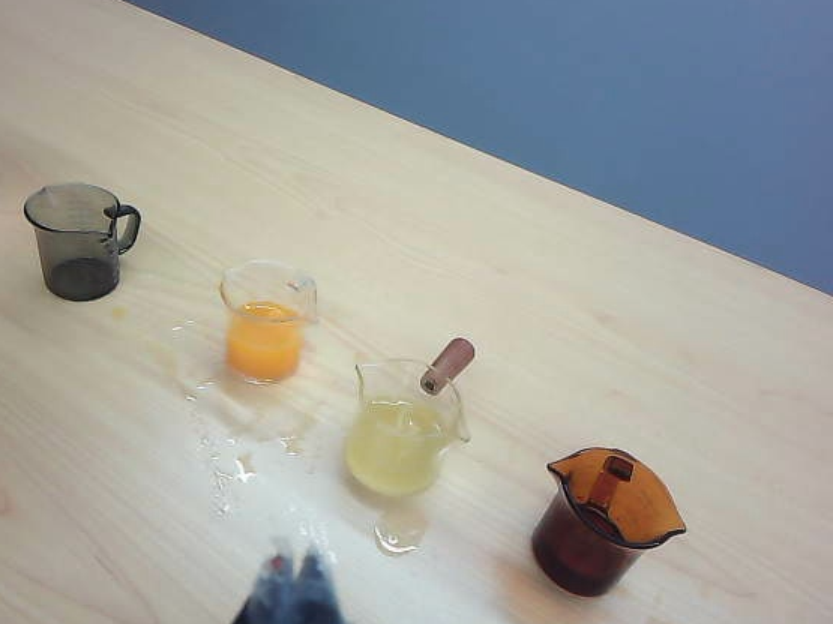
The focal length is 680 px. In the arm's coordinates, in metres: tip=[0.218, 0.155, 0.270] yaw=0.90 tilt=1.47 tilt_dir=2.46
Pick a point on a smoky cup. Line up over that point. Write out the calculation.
Smoky cup: at (78, 243)
Going straight down, the gripper lands: below the image
Gap right in the image ≈ -0.154 m
Gap up in the image ≈ 0.322 m
Image right, in the arm's axes = (cos(yaw), sin(yaw)) = (cos(0.90), sin(0.90)) = (0.622, 0.783)
Image up, in the arm's axes = (-sin(yaw), cos(yaw)) = (-0.783, 0.622)
Move = gap right × image right + gap up × image up = -0.154 × (0.622, 0.783) + 0.322 × (-0.783, 0.622) = (-0.348, 0.080) m
Target = tip + move = (0.218, 0.155) + (-0.348, 0.080) = (-0.130, 0.235) m
Distance to move = √((-0.348)² + 0.080²) = 0.357 m
Lined up to begin with (within 0.02 m)? 0.357 ≥ 0.02, so no
